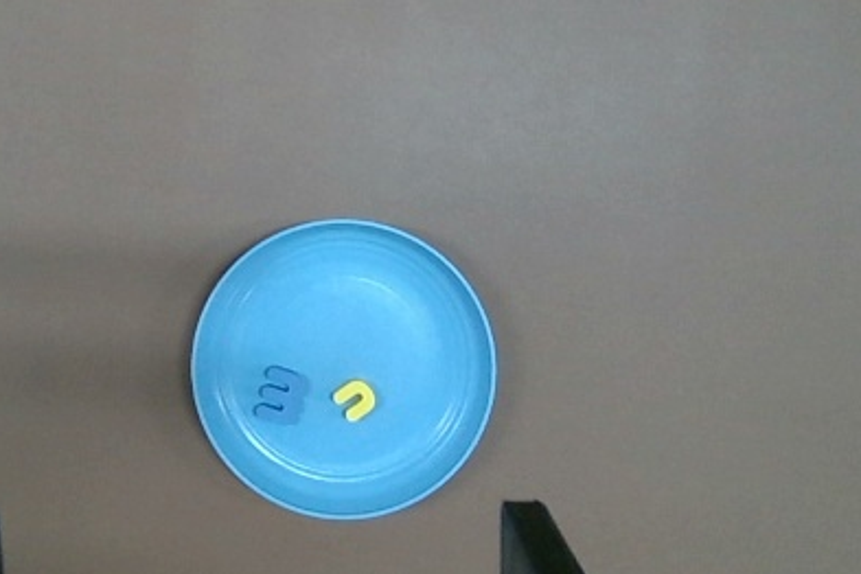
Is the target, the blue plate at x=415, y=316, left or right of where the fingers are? Right
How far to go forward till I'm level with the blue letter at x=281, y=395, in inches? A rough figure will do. 15 in
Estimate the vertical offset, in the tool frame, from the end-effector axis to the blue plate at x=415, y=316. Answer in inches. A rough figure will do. Down by 2 in
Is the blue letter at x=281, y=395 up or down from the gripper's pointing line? Down
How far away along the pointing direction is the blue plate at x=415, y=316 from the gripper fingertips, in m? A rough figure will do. 0.39 m
